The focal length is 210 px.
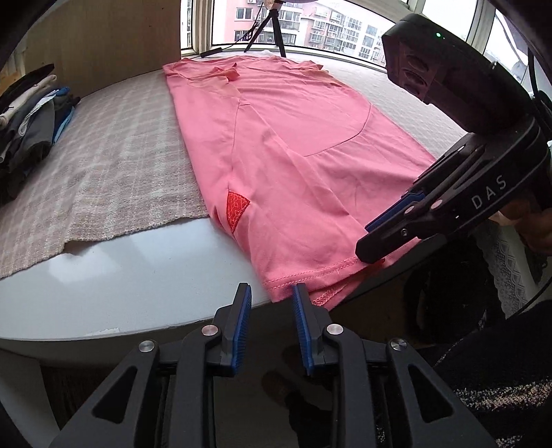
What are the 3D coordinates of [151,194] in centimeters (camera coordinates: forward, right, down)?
(17.3, -11.3, -3.6)

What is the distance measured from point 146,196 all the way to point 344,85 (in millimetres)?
421

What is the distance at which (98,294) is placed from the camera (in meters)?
0.114

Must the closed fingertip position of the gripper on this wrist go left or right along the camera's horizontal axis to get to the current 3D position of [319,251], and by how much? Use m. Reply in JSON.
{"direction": "right", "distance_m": 0.033}

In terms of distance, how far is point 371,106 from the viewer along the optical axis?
0.310 meters

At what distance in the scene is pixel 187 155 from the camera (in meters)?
0.203

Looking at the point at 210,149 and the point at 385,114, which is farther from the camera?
the point at 385,114

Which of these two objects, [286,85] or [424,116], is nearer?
[286,85]

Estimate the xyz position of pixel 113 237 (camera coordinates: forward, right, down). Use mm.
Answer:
(143, -136, 4)

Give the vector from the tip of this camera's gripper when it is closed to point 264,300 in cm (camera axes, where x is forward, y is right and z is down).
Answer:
(0.6, -0.6, 1.1)

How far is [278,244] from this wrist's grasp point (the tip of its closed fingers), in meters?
0.031

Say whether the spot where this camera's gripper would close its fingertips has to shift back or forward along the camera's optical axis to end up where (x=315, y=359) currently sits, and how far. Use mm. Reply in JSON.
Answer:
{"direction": "back", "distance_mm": 65}

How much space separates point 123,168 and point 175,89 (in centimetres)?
20.4

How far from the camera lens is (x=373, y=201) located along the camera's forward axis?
0.611ft

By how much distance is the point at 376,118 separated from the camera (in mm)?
283

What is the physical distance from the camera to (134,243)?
14.4 cm

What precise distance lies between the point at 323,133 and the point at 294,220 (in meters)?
0.139

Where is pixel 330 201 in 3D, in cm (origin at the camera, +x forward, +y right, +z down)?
(16.9, 4.7, -2.5)

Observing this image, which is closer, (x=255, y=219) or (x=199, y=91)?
(x=255, y=219)

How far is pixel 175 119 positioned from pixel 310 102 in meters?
0.200

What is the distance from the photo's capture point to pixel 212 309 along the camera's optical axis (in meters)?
0.128

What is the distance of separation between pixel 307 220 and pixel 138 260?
134 millimetres

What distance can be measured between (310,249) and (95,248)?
17.8 centimetres

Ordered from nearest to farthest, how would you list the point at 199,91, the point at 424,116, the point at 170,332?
the point at 170,332 < the point at 199,91 < the point at 424,116

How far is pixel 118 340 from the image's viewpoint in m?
0.105

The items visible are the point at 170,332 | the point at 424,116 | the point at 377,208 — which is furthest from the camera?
the point at 424,116

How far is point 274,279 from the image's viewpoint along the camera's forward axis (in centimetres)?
13.1
